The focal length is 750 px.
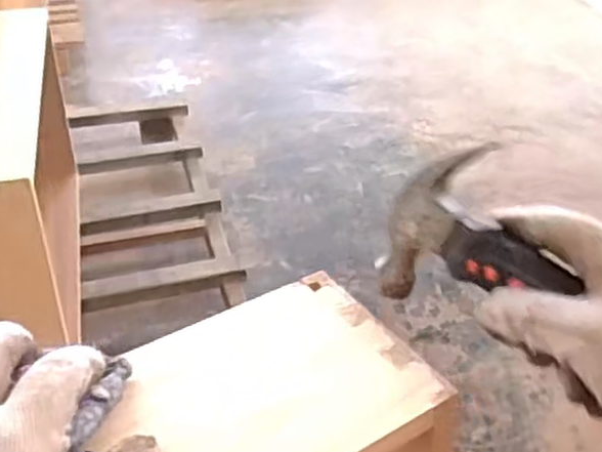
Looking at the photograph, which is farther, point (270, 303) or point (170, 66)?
point (170, 66)

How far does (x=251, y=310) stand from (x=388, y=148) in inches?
71.67

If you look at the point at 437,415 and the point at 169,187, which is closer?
the point at 437,415

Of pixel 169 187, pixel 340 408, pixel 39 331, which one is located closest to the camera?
pixel 340 408

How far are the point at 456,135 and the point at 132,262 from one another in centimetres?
110.2

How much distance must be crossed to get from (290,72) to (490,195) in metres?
1.024

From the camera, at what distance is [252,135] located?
7.155 feet

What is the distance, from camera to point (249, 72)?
278.9 centimetres

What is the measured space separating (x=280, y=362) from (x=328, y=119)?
6.367 ft

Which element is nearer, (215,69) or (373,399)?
(373,399)

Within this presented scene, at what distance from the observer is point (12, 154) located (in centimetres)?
99.6

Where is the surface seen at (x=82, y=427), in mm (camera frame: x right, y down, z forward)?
(-87, 80, 314)

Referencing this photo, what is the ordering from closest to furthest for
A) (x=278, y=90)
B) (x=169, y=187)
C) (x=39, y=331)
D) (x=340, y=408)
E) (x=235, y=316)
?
(x=340, y=408), (x=235, y=316), (x=39, y=331), (x=169, y=187), (x=278, y=90)

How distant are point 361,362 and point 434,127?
2.014 m

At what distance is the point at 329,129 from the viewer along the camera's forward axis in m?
2.232

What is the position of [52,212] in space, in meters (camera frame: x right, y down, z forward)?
(-0.508, -0.029, 1.587)

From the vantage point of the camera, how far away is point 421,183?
396 mm

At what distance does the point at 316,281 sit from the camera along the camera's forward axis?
435mm

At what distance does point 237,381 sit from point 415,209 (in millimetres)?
125

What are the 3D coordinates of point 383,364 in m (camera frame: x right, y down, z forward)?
(0.042, 0.069, 0.379)

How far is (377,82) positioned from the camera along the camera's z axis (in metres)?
2.631

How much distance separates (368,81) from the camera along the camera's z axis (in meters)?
2.615

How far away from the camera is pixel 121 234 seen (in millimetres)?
1603
